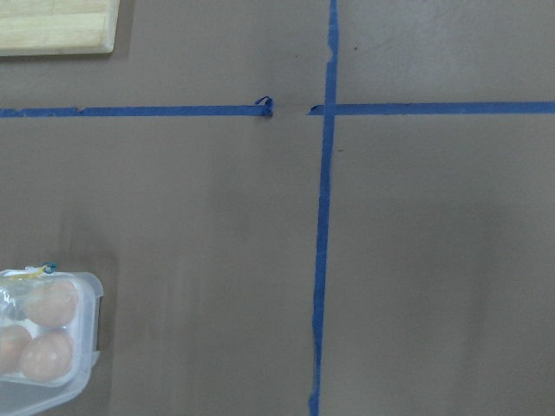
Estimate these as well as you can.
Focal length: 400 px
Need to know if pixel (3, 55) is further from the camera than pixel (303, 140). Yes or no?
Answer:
Yes.
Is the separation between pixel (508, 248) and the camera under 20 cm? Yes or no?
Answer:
No.
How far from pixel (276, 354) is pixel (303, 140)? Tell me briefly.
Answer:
Pixel (303, 140) and pixel (276, 354) are 19.3 cm apart.
